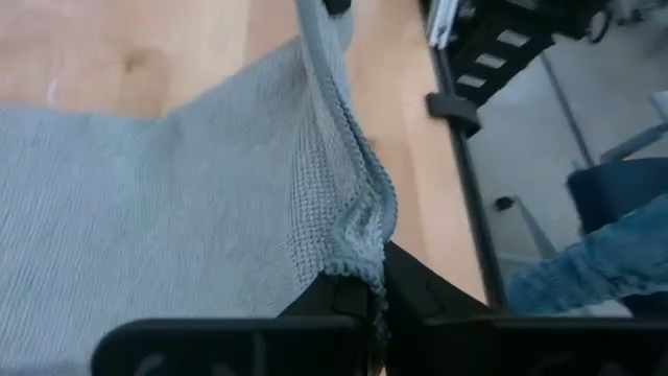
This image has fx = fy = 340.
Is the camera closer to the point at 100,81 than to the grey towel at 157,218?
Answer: No
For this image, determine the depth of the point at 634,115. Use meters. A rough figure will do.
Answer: I'd estimate 2.37 m.
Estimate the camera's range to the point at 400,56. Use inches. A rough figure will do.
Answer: Depth: 13 in.
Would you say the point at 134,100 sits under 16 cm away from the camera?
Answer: No
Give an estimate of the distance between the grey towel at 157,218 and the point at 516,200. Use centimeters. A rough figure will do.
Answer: It comes to 156 cm.
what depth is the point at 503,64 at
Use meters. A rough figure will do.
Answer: I'd estimate 0.51 m.
